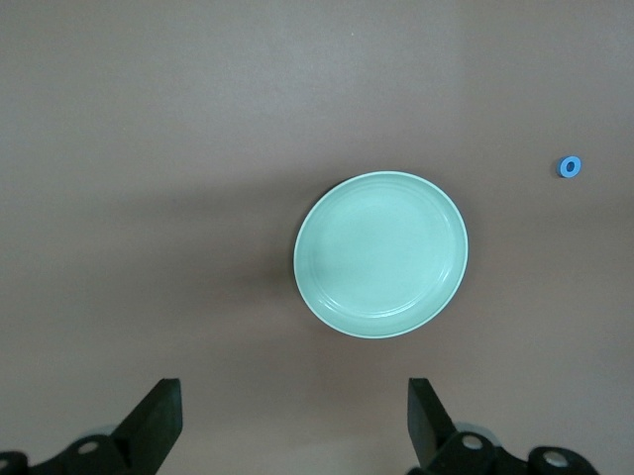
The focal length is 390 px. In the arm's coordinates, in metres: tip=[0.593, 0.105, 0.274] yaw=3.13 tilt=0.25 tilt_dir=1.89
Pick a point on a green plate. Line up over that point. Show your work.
Green plate: pixel (379, 262)
Where the gripper would land: (289, 219)
Offset right in the picture: about 0.103 m
Offset up in the picture: about -0.055 m
Picture right, in the arm's axes = (cos(yaw), sin(yaw)) = (cos(3.13), sin(3.13)) = (-1.000, 0.012)
Picture up, in the arm's axes = (-sin(yaw), cos(yaw)) = (-0.012, -1.000)
Move = offset right * picture right + offset up * picture up = 0.103 * (-1.000, 0.012) + (-0.055) * (-0.012, -1.000) = (-0.102, 0.056) m
New position = tip + move = (0.593, 0.105) + (-0.102, 0.056) = (0.491, 0.161) m
Distance to move = sqrt((-0.102)^2 + 0.056^2) = 0.116 m
Lined up to begin with (within 0.02 m)? 0.116 >= 0.02, so no
